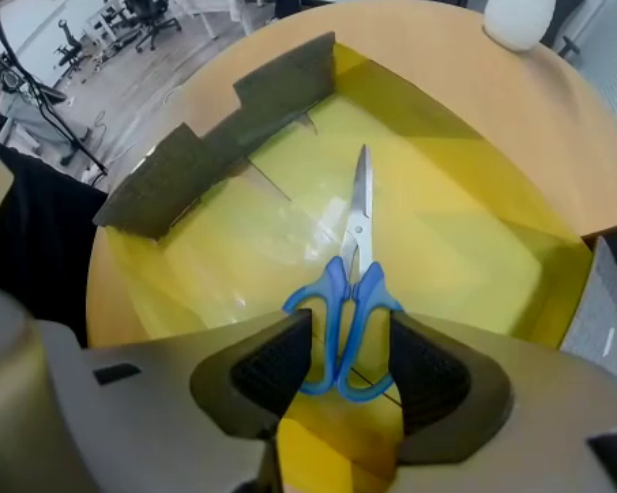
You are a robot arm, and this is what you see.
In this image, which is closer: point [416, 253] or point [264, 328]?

point [264, 328]

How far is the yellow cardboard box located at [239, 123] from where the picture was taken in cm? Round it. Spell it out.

twelve centimetres

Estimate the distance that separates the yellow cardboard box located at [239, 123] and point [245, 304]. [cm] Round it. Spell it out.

twelve centimetres

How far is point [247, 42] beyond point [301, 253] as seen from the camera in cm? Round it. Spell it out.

five centimetres

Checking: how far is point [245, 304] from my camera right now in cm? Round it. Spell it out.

thirteen centimetres

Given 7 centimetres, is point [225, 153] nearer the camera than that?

no

